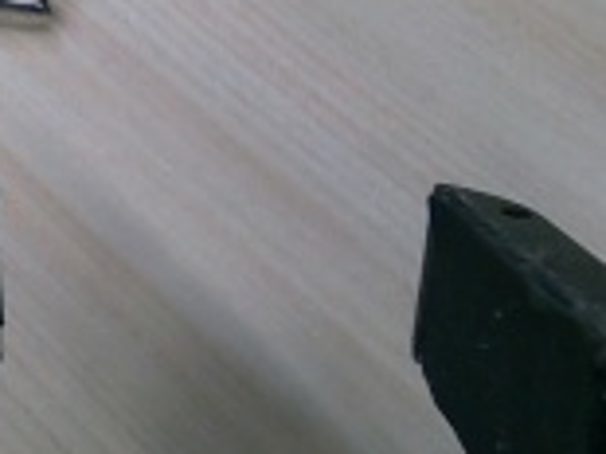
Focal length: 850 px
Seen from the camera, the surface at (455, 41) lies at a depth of 15.2 centimeters.
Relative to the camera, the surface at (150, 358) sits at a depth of 13.2 centimeters.
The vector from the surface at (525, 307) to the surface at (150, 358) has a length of 6.7 centimeters.
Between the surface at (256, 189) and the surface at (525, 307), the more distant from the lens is the surface at (256, 189).
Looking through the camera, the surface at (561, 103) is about 15.0 centimeters away.
